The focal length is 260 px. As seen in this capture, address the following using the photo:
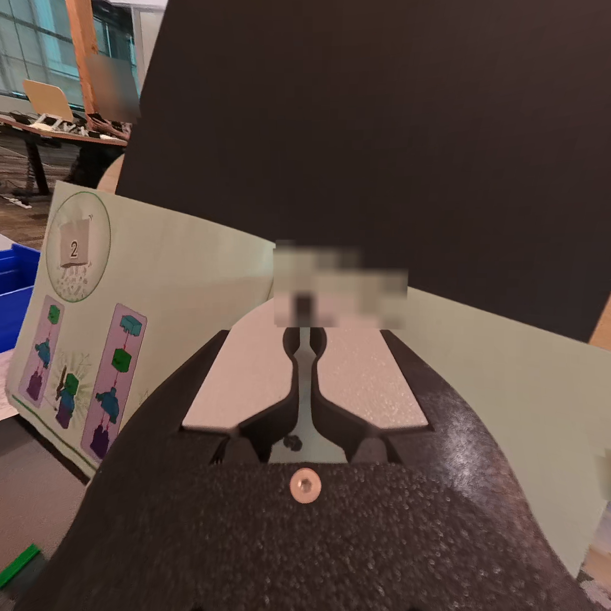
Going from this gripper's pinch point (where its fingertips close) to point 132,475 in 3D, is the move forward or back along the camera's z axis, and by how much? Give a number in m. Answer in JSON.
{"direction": "back", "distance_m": 0.090}

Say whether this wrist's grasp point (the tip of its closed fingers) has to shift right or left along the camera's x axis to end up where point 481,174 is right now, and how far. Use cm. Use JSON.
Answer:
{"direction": "right", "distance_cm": 8.9}

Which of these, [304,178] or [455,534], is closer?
[455,534]

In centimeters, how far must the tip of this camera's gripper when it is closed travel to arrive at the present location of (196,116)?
12.5

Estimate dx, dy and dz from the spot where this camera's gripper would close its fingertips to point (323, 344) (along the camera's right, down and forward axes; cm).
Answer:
(0.6, 2.2, -5.2)

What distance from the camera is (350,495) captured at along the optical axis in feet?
0.16

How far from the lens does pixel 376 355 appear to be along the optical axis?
84 mm

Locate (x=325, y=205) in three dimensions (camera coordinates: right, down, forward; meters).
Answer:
(0.011, -0.056, 0.142)

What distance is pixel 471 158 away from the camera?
5.12 inches

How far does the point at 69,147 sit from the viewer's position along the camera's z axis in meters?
4.84

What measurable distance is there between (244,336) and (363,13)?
0.591 feet

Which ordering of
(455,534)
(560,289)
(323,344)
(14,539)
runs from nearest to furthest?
(455,534)
(323,344)
(560,289)
(14,539)

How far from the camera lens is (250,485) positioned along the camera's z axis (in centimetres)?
4.9

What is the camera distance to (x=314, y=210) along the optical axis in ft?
0.47

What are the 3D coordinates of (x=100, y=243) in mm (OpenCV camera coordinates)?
(-133, -40, 166)

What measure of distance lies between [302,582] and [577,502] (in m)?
0.17

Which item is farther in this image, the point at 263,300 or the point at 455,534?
the point at 263,300

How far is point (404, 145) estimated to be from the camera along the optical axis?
0.14m

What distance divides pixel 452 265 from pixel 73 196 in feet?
0.82

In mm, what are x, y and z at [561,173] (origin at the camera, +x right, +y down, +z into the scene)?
(124, -64, 124)

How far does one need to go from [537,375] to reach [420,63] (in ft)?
0.56

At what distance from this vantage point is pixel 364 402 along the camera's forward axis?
6.9cm

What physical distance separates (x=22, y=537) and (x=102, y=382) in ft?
0.84

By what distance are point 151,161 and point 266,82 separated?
8.4 cm

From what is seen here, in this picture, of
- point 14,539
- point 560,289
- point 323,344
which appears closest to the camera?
point 323,344

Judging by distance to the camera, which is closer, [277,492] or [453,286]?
[277,492]

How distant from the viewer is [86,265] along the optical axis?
6.72 inches
